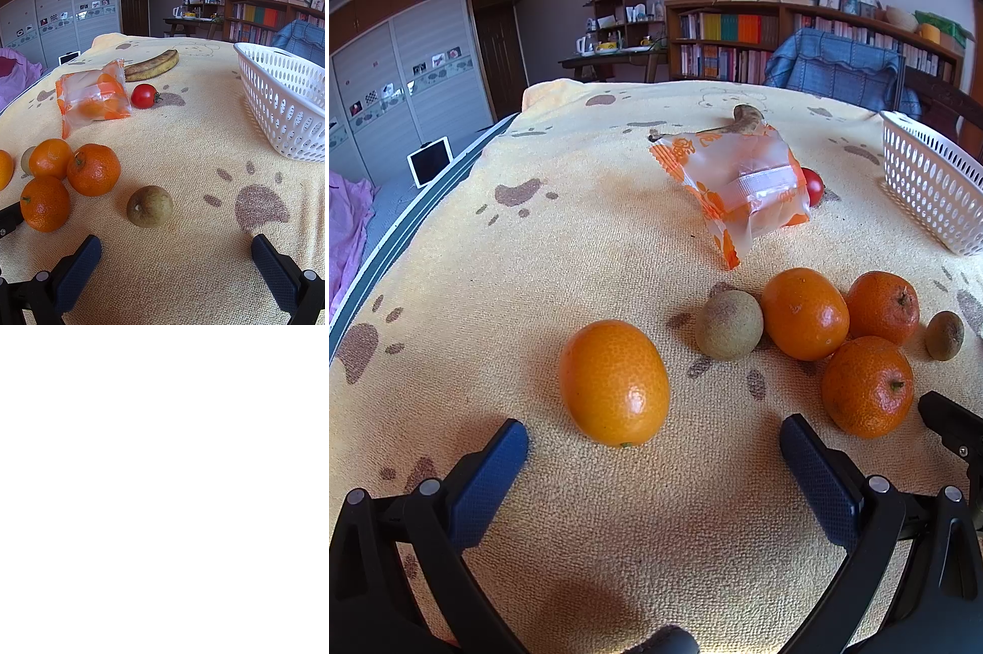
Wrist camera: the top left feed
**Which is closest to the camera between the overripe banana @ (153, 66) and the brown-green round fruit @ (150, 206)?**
The brown-green round fruit.

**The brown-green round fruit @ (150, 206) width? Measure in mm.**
28 millimetres.

